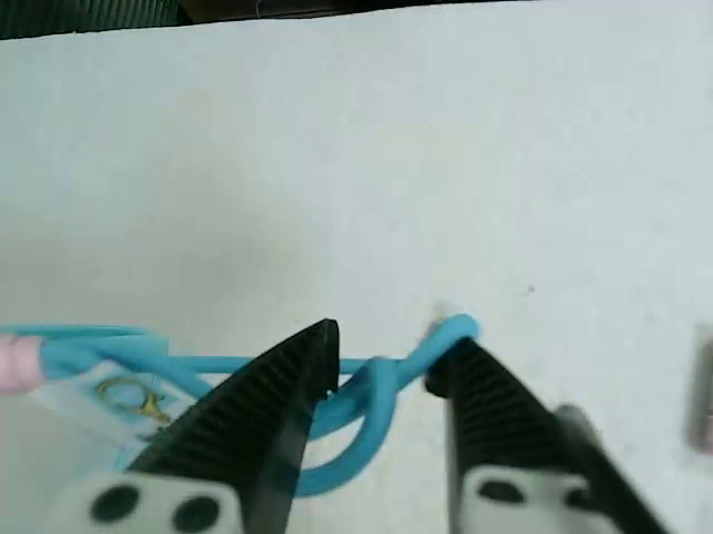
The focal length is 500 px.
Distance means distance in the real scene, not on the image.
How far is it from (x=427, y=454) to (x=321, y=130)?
0.686 ft

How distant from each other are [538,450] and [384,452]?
0.207 meters

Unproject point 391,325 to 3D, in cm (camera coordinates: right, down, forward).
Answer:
(1.3, 3.4, 29.3)

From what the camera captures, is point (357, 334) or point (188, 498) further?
point (357, 334)

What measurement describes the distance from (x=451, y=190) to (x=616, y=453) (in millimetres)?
169

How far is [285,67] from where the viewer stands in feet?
1.131

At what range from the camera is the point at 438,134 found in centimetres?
31.6

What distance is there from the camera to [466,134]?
313 mm

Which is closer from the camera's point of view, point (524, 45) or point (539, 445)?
point (539, 445)

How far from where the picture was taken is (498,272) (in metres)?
0.291

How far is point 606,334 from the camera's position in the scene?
10.83 inches

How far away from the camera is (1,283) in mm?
340

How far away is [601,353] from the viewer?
0.273m

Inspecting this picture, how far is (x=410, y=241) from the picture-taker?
0.993ft

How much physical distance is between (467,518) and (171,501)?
42 mm

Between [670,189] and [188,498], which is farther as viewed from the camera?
[670,189]

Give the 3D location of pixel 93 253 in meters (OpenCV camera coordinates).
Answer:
(-0.183, -0.009, 0.334)

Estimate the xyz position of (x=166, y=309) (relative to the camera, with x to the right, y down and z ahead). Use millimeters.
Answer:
(-127, 27, 317)

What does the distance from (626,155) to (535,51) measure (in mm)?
87

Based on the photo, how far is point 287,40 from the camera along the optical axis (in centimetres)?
34.9

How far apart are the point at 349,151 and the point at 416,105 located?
0.172 ft
